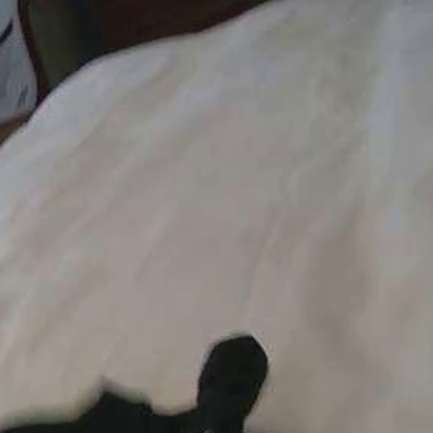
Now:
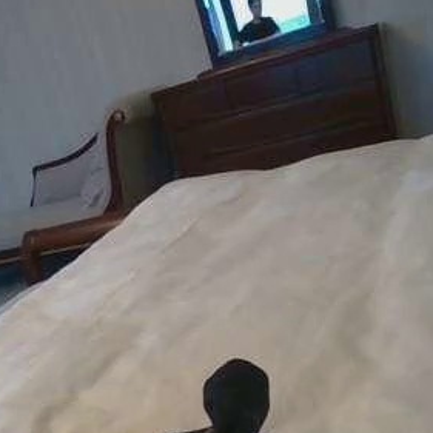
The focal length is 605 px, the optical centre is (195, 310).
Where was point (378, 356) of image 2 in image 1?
[392, 352]
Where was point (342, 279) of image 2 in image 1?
[312, 190]
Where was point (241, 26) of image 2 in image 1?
out of view
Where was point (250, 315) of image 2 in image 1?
[169, 268]
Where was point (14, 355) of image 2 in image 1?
out of view
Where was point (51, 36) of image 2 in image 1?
out of view
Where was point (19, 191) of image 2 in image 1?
out of view
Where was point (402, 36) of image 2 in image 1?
out of view
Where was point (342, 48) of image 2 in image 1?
out of view
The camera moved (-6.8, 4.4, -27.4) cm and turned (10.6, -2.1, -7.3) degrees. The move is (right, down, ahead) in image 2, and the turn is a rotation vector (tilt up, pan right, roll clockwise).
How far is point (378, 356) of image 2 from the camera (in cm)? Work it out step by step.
Match in image 1: (392, 352)
Lens distortion: small
With the camera's turn undone = (392, 352) rotated by (-10.6, 2.1, 7.3) degrees = (410, 496)
Parallax in y = 496 − 356 = 140 px
Pixels from centre = 496 − 310 = 186 px
Depth = (focal length × move down − pixels from centre × move ahead) ÷ parallax = (605 × 4.4 − 186 × (-27.4)) ÷ 140 = (2662 − (-5096.4)) ÷ 140 = 7758.4 ÷ 140 = 55.4 cm
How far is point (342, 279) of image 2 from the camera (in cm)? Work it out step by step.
Match in image 1: (312, 190)
Lens distortion: small
With the camera's turn undone = (312, 190) rotated by (-10.6, 2.1, 7.3) degrees = (340, 320)
Parallax in y = 320 − 279 = 41 px
Pixels from centre = 320 − 310 = 10 px
Depth = (focal length × move down − pixels from centre × move ahead) ÷ parallax = (605 × 4.4 − 10 × (-27.4)) ÷ 41 = (2662 − (-274)) ÷ 41 = 2936 ÷ 41 = 71.6 cm
